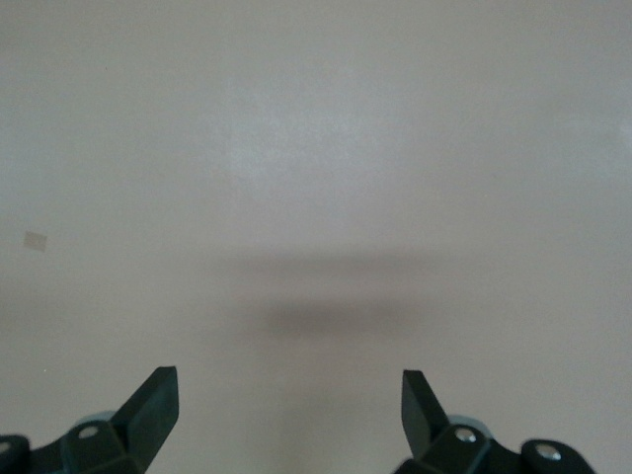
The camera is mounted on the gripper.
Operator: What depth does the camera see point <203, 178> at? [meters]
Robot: 0.530 meters
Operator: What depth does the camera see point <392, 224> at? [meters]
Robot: 0.544 meters
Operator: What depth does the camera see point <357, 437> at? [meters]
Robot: 0.584 meters
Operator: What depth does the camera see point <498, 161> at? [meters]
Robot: 0.535 meters
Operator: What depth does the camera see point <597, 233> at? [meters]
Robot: 0.551 meters
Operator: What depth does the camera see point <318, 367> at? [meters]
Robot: 0.569 meters
